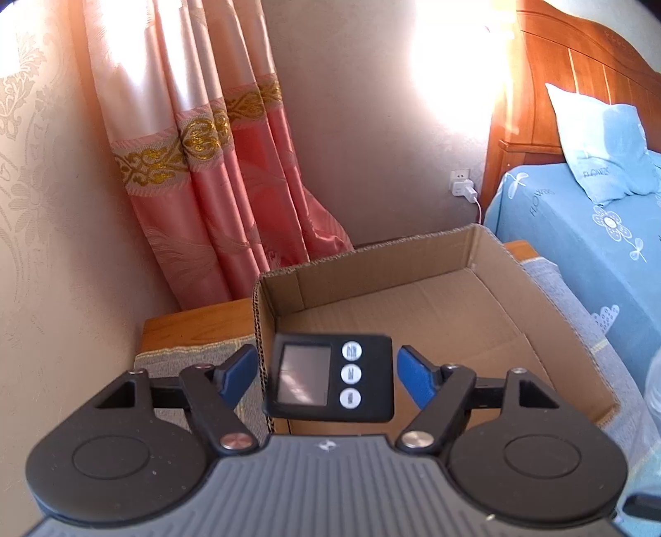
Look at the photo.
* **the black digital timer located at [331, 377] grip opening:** 5.8 centimetres
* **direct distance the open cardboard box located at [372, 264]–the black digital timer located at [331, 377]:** 18.7 centimetres
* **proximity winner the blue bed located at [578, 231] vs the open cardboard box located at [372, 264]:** the open cardboard box
